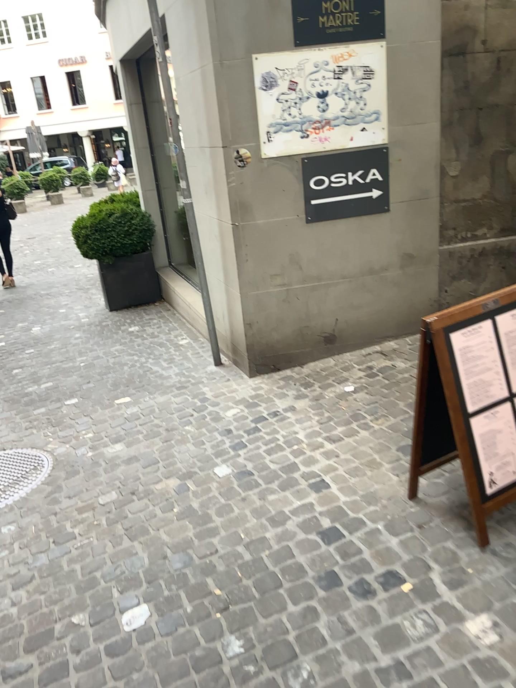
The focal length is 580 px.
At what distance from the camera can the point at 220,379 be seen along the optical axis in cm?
403

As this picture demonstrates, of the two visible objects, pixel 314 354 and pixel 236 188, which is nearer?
pixel 236 188

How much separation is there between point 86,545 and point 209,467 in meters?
0.72

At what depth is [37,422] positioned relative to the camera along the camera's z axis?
3861mm

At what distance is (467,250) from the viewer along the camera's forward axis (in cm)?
400

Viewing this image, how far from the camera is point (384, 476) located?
2598 mm

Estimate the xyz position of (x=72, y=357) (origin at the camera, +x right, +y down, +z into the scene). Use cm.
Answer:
(-160, 18, 499)

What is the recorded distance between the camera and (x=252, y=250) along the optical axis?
3.71 meters

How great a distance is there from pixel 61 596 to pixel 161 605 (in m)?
0.41

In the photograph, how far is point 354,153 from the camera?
359cm

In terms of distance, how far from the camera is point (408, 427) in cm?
298

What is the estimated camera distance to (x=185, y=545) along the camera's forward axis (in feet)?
7.71

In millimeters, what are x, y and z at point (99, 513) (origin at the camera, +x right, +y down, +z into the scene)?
(-734, 825, 2684)

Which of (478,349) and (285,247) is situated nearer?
(478,349)

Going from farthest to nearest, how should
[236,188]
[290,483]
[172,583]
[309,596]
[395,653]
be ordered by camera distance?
[236,188] → [290,483] → [172,583] → [309,596] → [395,653]

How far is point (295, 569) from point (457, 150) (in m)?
2.90

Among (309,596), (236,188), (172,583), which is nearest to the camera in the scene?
(309,596)

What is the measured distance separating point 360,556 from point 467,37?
10.3ft

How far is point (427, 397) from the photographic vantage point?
2.19 metres

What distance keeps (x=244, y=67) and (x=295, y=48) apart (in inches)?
12.5

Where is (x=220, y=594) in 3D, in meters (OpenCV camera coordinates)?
(-0.13, 0.92, 2.06)

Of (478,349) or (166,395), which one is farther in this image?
(166,395)

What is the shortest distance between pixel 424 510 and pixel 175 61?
3.31m
